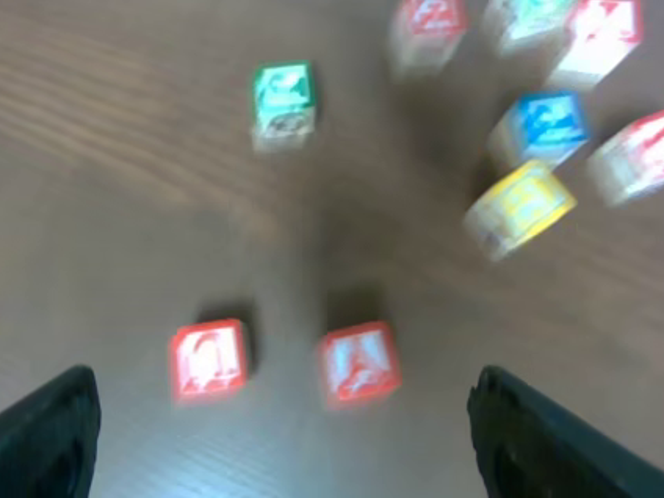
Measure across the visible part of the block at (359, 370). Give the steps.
Actual span: about 3.2 cm
Opposite edges: (350, 328), (366, 400)
Span in pixels = sqrt((366 - 350)^2 + (400 - 328)^2) = 74 px
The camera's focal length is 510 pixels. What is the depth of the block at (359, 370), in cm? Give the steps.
Depth = focal length * actual span / span in pixels = 510 * 3.2 / 74 = 22.1 cm
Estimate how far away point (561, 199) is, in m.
0.244
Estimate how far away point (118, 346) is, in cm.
26.8
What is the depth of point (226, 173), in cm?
29.2
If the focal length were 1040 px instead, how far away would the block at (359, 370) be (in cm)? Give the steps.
Depth = focal length * actual span / span in pixels = 1040 * 3.2 / 74 = 45.0 cm
